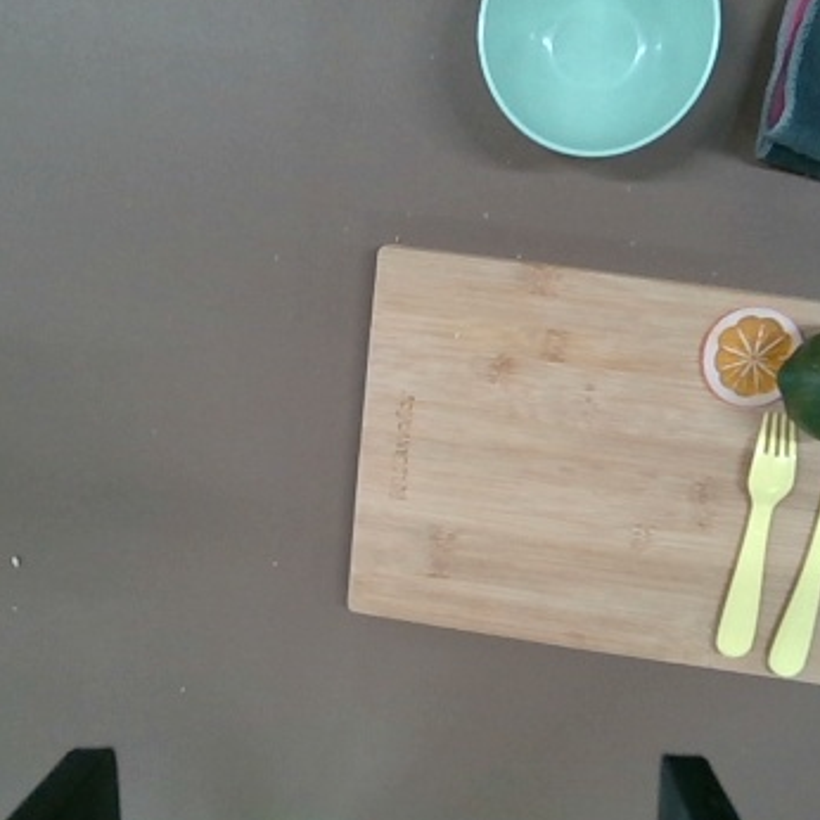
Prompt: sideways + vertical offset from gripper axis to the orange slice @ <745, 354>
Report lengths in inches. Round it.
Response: right: 7, up: 3

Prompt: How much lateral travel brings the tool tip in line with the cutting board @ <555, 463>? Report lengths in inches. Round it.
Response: right: 3

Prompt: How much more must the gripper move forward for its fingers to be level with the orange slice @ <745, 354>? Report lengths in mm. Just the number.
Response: 368

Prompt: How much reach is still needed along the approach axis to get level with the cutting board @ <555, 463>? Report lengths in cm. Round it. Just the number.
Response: 40

